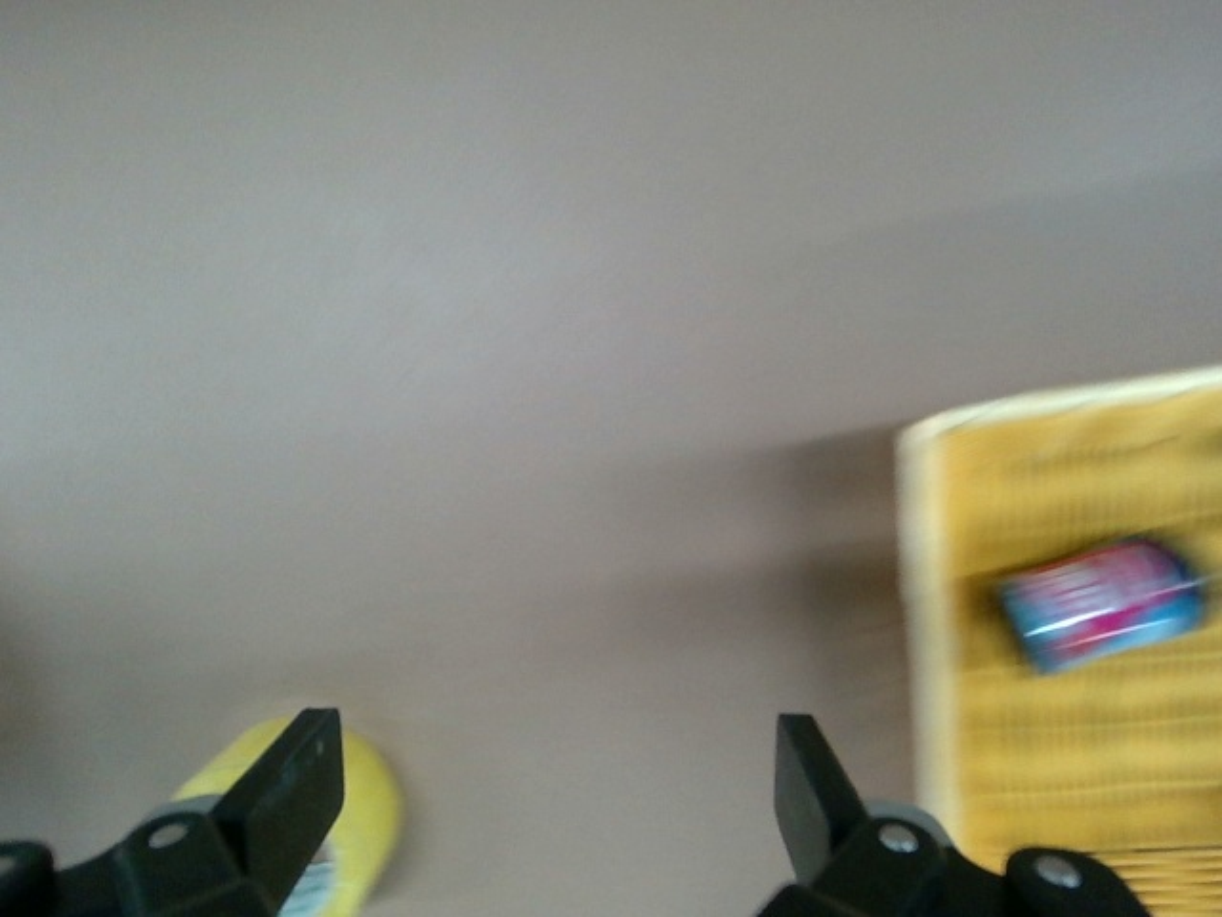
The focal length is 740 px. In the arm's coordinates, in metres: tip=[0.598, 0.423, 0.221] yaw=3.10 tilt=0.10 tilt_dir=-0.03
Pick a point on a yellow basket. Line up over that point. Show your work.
Yellow basket: pixel (1096, 759)
Going straight down, the gripper lands at: (633, 524)
Error right in the image ≈ 0.239 m
Error up in the image ≈ -0.121 m
Image right, in the arm's axes = (cos(yaw), sin(yaw)) = (cos(3.10), sin(3.10)) = (-0.999, 0.042)
Image up, in the arm's axes = (-sin(yaw), cos(yaw)) = (-0.042, -0.999)
Move = error right × image right + error up × image up = 0.239 × (-0.999, 0.042) + (-0.121) × (-0.042, -0.999) = (-0.234, 0.131) m
New position = tip + move = (0.598, 0.423) + (-0.234, 0.131) = (0.364, 0.554) m
Distance to move = √((-0.234)² + 0.131²) = 0.268 m
Lined up to begin with (within 0.02 m)? 0.268 ≥ 0.02, so no
